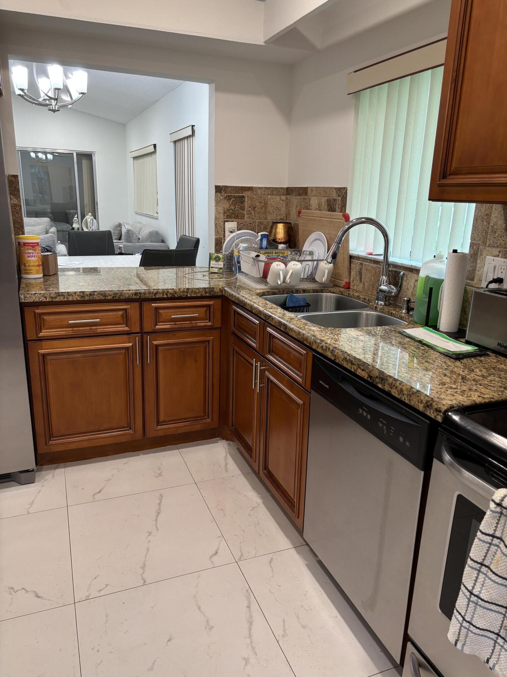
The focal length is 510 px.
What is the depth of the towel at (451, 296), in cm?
185.9
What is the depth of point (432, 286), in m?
1.98
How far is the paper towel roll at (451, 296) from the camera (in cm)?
185.9
